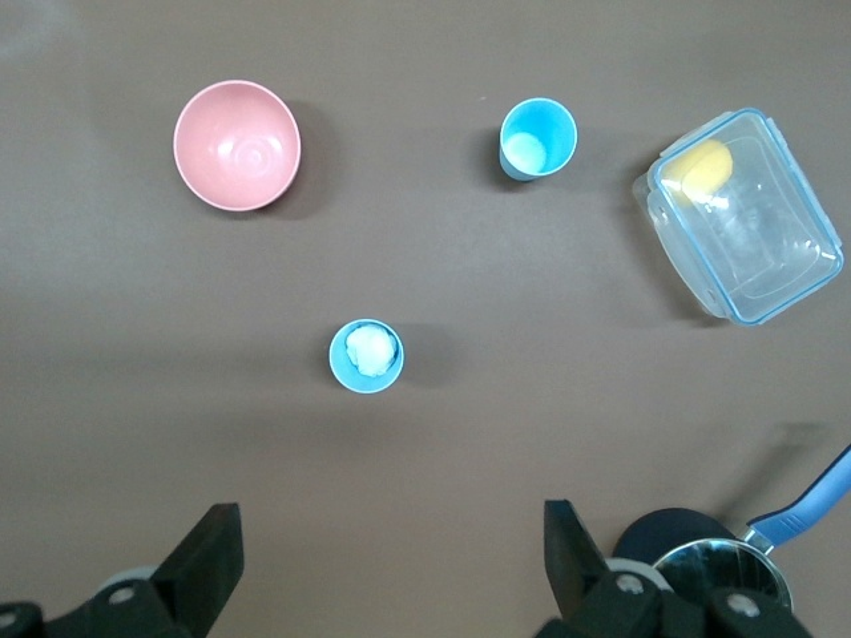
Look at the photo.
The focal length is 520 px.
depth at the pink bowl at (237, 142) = 56.9 cm
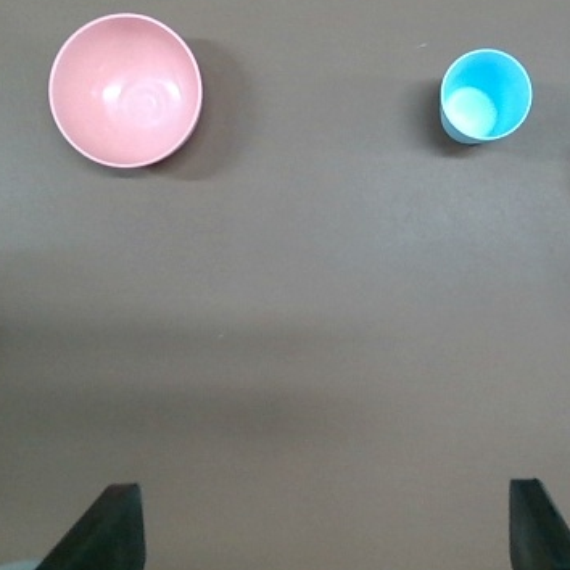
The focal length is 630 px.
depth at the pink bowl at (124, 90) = 57.5 cm
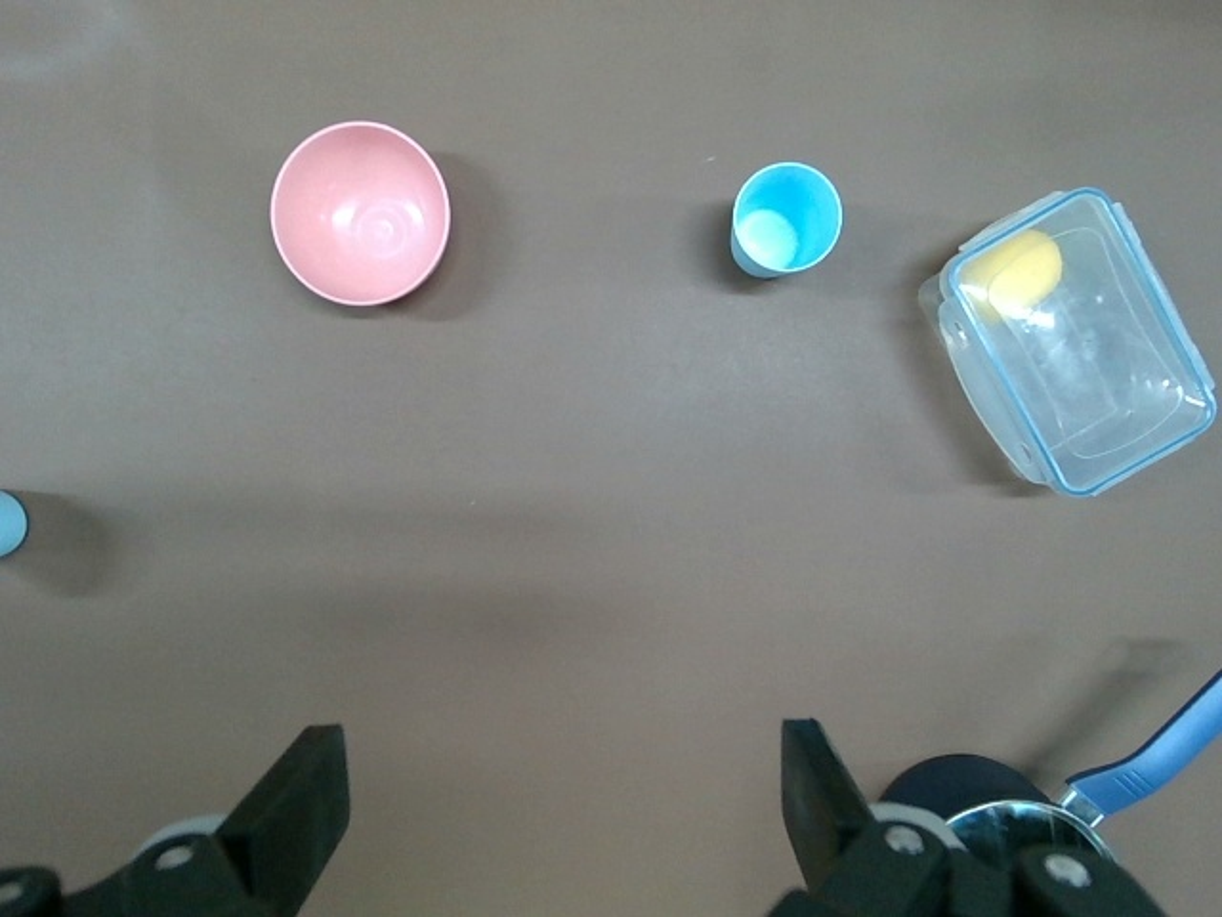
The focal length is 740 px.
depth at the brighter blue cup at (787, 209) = 57.5 cm
